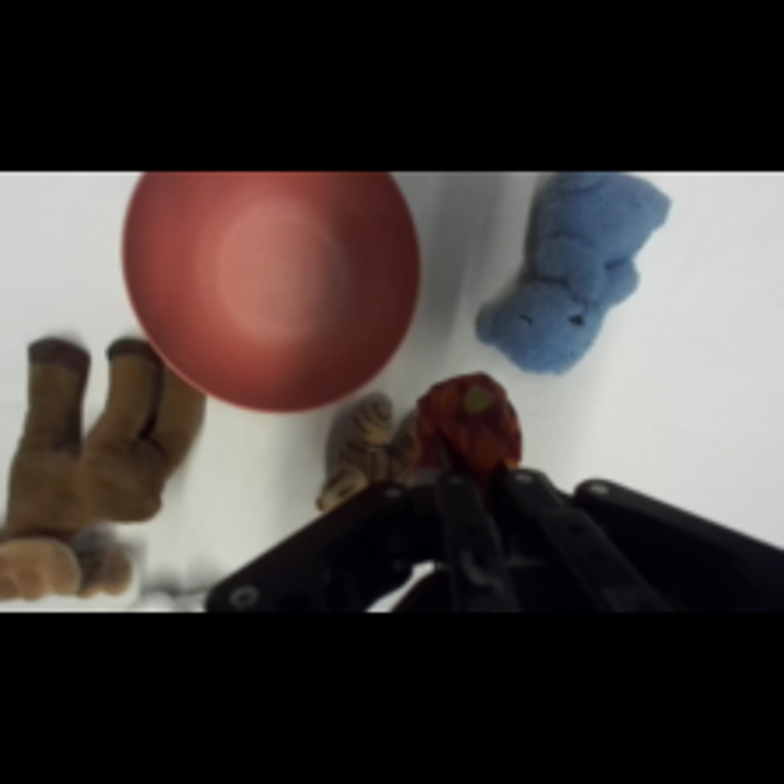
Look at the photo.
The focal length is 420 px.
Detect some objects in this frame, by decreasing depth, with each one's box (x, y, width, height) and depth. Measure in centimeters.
- striped tan stuffed toy: [318, 399, 98, 112]; 32.8 cm
- red bowl: [126, 172, 294, 241]; 31.5 cm
- brown stuffed animal: [0, 340, 206, 262]; 28.6 cm
- blue stuffed bear: [480, 172, 192, 202]; 27.3 cm

